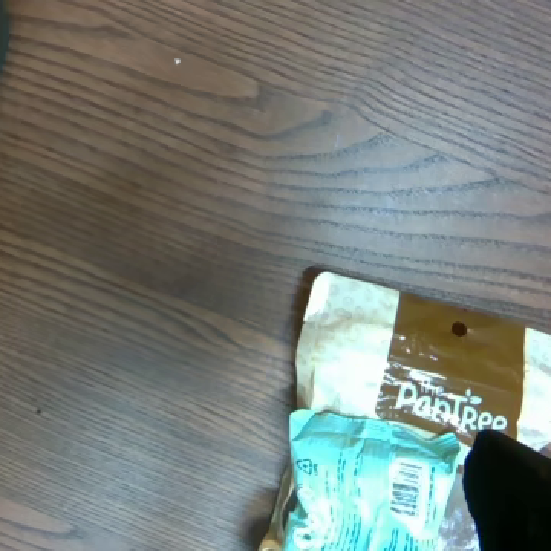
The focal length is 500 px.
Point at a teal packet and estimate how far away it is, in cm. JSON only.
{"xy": [375, 472], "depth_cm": 23.6}
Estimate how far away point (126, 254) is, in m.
0.28
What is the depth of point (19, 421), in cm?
29.8
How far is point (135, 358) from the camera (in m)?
0.28
